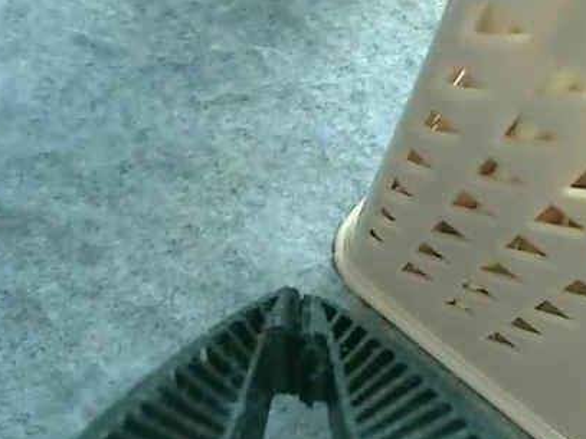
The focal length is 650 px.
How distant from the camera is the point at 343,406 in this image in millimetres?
98

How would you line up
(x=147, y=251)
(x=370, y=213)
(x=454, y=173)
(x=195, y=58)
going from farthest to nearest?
1. (x=195, y=58)
2. (x=147, y=251)
3. (x=370, y=213)
4. (x=454, y=173)

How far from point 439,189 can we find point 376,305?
0.074 metres

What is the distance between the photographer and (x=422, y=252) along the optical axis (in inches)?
7.01

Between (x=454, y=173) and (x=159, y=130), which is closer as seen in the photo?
(x=454, y=173)

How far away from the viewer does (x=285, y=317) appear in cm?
12.5

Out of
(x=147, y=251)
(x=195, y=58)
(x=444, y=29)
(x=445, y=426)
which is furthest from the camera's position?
(x=195, y=58)

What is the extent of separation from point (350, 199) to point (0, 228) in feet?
0.373

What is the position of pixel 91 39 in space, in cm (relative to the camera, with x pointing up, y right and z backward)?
(6.7, -7.5, -24.6)

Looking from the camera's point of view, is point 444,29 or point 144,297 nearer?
point 444,29

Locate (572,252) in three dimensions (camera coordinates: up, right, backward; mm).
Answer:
(-7, 58, -132)

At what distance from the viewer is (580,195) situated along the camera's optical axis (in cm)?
11.9

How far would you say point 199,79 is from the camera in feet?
0.804

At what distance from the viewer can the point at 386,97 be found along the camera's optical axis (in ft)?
0.835

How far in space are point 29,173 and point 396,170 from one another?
128mm

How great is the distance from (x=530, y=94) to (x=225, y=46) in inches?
6.49

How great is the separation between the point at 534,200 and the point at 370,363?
0.050m

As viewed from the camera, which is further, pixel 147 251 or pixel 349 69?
pixel 349 69

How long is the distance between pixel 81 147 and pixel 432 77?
141mm

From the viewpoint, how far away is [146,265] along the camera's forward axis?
0.213 metres

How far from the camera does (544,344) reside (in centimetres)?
16.7

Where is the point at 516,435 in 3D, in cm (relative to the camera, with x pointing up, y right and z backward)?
(-6.9, 7.1, -20.7)

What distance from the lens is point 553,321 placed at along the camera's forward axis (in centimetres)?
15.6
